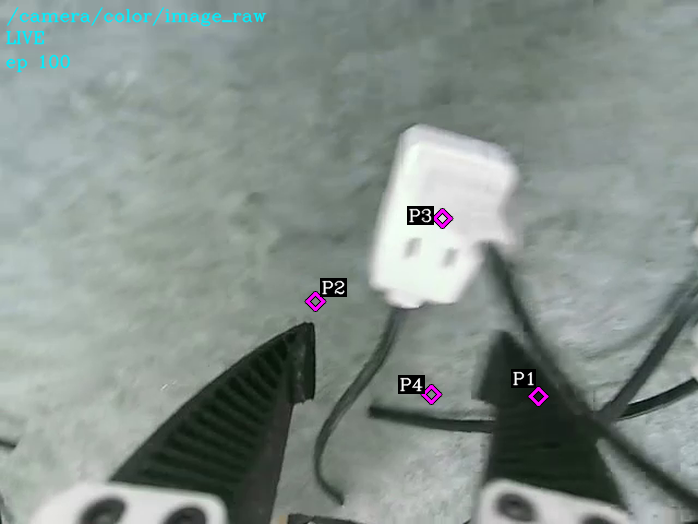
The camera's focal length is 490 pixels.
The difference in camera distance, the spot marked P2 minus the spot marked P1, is 3.1 inches.
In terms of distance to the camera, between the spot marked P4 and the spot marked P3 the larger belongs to the spot marked P4.
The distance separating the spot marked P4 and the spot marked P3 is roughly 3.5 inches.
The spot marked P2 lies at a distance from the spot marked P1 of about 3.8 inches.
